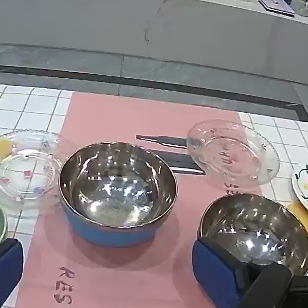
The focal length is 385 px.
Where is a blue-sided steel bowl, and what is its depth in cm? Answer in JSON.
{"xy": [117, 192], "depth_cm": 44.3}
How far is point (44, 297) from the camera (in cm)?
37.2
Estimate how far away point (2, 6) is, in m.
1.532
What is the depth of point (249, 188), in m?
0.514
